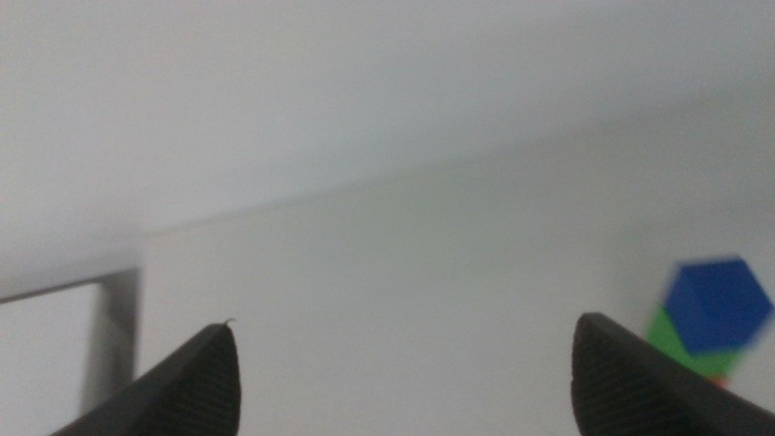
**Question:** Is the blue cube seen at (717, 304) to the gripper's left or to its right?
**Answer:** Right.

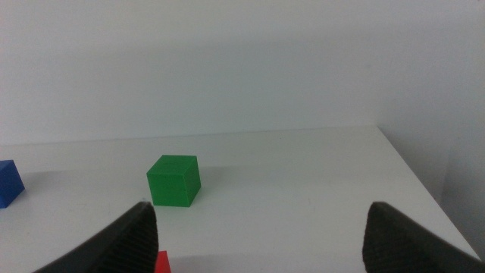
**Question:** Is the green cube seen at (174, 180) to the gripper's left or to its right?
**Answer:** Left.

